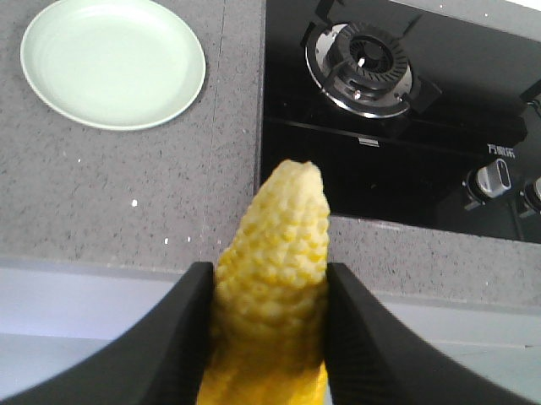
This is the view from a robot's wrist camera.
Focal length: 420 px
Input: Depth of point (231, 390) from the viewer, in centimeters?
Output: 10.5
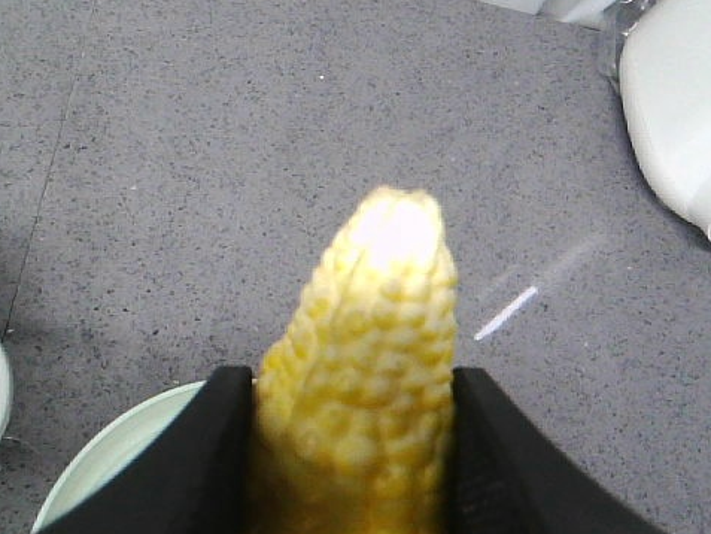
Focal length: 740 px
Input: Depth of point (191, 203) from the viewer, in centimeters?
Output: 46.7
